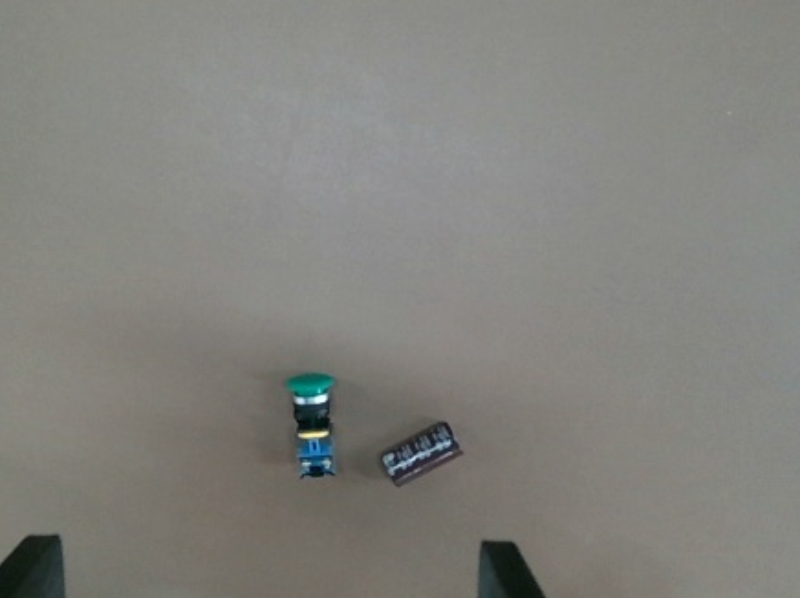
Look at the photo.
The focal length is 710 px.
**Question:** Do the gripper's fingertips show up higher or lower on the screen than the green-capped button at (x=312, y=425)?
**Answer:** Lower.

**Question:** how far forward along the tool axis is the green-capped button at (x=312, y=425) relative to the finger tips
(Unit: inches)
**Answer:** About 15.3 inches.

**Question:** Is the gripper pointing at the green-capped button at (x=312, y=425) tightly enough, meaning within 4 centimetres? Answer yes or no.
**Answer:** No.

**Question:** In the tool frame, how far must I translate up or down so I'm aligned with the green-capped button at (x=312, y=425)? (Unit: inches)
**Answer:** 3.3 inches down.

